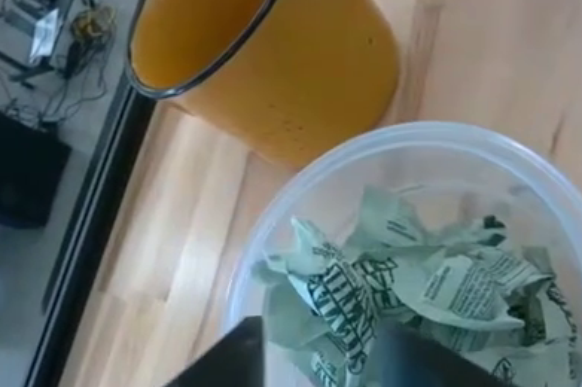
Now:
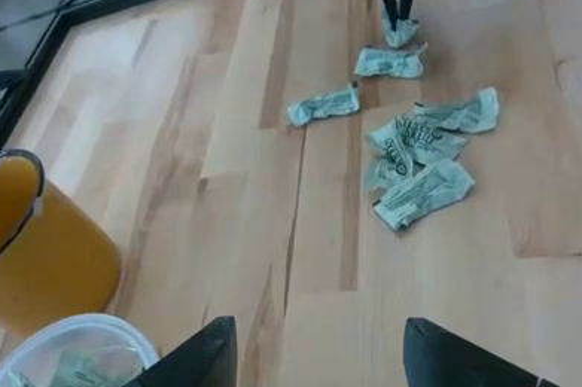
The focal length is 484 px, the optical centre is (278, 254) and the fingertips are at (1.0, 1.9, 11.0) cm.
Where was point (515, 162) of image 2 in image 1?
out of view
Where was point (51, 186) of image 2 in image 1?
out of view
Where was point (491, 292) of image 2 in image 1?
out of view
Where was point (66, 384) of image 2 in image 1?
[374, 240]
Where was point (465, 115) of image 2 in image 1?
out of view
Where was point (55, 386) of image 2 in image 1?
[358, 241]
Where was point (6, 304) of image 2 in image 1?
[261, 111]
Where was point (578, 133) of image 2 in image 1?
out of view
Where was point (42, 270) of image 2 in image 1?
[305, 62]
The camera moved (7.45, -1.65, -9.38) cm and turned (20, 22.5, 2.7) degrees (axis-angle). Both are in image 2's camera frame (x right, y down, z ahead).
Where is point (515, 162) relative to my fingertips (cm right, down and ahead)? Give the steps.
Match in image 1: out of view, so can't triangulate
Depth by eye ≈ 29.5 cm
Right of the camera ≈ 14.6 cm
Down from the camera ≈ -5.6 cm
From the fingertips = (right, down, depth) - fingertips = (14.6, -5.6, 29.5) - (1.0, 1.9, 11.0) = (13.6, -7.5, 18.5) cm
Between the fingers? no
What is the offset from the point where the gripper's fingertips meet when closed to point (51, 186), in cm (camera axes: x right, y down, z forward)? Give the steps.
Match in image 1: out of view, so can't triangulate
Depth by eye ≈ 30.6 cm
Right of the camera = (x - centre x) × depth / focal length = (51 - 278) × 30.6 / 484 = -14.4 cm
Down from the camera = (y - centre y) × depth / focal length = (186 - 254) × 30.6 / 484 = -4.3 cm
From the fingertips = (right, down, depth) - fingertips = (-14.4, -4.3, 30.6) - (1.0, 1.9, 11.0) = (-15.4, -6.2, 19.6) cm
Between the fingers? no
